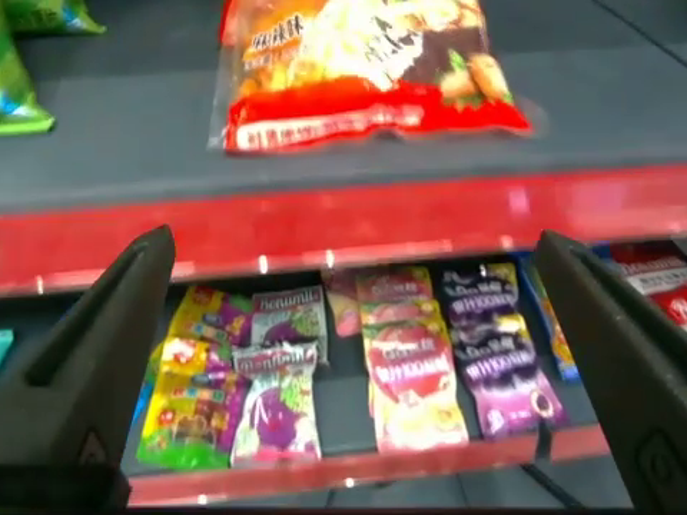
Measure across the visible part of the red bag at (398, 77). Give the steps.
Physical size ~ 16.7 cm
Endpoints: (218, 77), (505, 77)
Apparent size = 505 - 218 = 287 px
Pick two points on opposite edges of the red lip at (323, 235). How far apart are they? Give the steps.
Physical size ~ 3.9 cm
Endpoints: (320, 191), (325, 263)
Apparent size = sqrt((325 - 320)**2 + (263 - 191)**2) = 72 px
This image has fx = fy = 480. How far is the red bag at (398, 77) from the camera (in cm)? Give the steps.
Distance from the camera = focal length * physical size / apparent size = 480 * 16.7 / 287 = 27.9 cm
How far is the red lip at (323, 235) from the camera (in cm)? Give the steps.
Distance from the camera = focal length * physical size / apparent size = 480 * 3.9 / 72 = 26.0 cm
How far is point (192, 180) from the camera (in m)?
0.253
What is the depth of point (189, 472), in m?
0.542
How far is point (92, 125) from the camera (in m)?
0.296
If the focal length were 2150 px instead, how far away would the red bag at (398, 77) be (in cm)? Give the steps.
Distance from the camera = focal length * physical size / apparent size = 2150 * 16.7 / 287 = 125.1 cm
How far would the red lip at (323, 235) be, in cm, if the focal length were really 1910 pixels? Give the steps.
Distance from the camera = focal length * physical size / apparent size = 1910 * 3.9 / 72 = 103.5 cm
